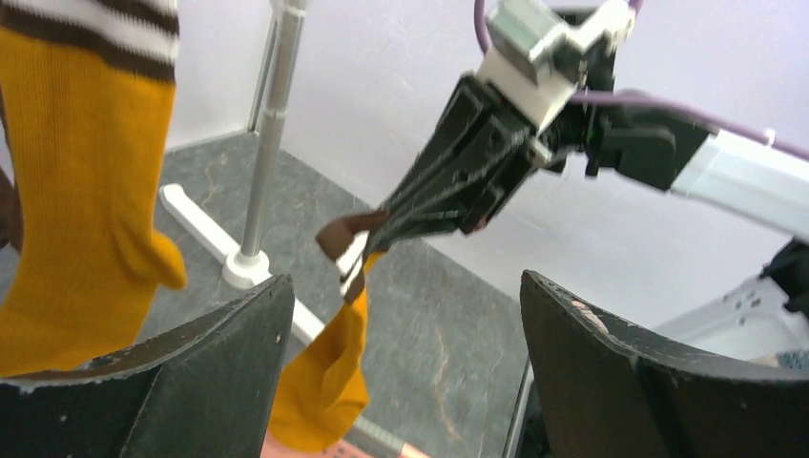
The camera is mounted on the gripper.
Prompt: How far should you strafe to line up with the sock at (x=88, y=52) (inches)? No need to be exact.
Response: left 5

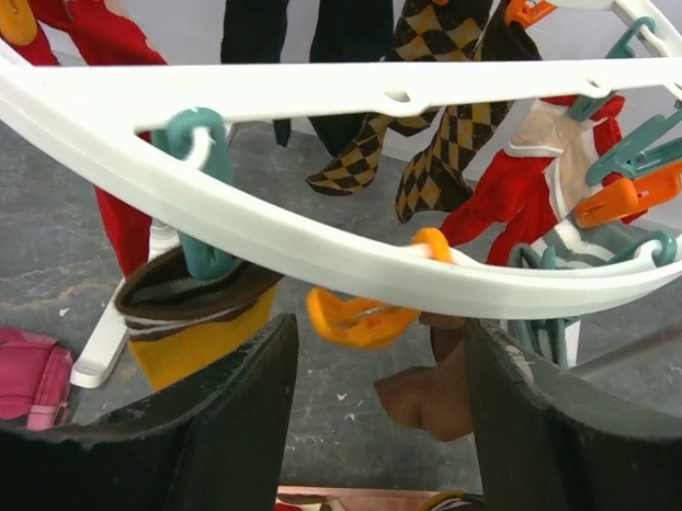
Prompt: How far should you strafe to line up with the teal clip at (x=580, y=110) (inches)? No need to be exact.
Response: right 5

